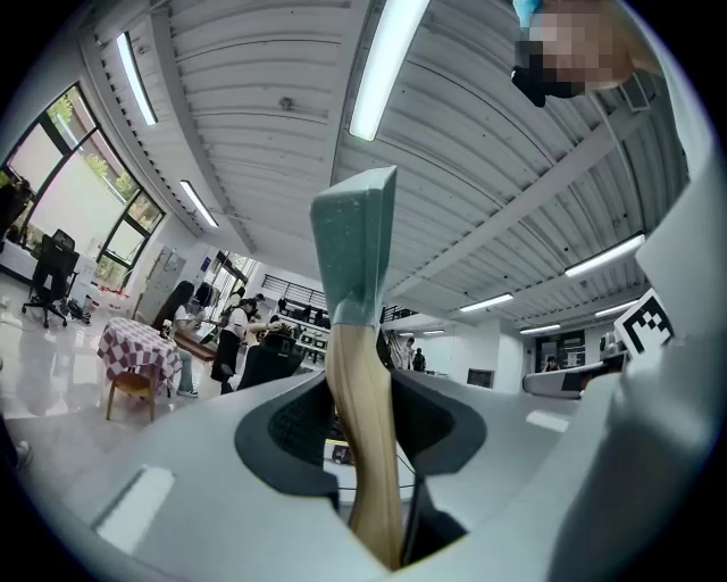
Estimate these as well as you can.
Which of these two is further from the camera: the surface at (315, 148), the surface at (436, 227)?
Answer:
The surface at (436, 227).
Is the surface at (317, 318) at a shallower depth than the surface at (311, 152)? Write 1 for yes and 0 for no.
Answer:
0
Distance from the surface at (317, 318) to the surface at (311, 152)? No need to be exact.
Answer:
10 ft.
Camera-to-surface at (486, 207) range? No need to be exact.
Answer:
5 ft.
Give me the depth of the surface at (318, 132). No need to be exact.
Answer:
4 ft.
